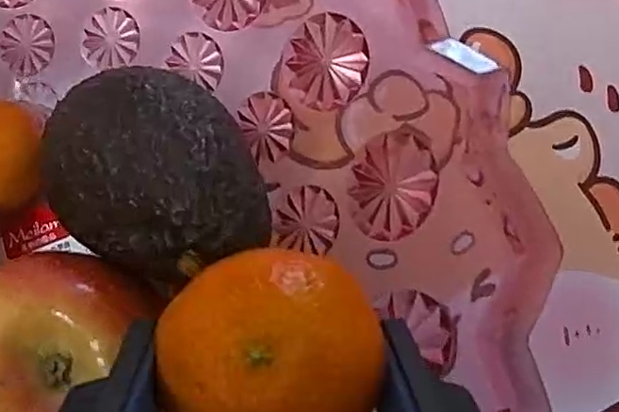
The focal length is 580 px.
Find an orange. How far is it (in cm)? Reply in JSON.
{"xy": [268, 344], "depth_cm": 9.4}
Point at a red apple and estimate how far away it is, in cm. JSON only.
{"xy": [42, 324], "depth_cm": 12.3}
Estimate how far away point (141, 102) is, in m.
0.143
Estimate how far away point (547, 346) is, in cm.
17.3
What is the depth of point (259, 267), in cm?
10.4
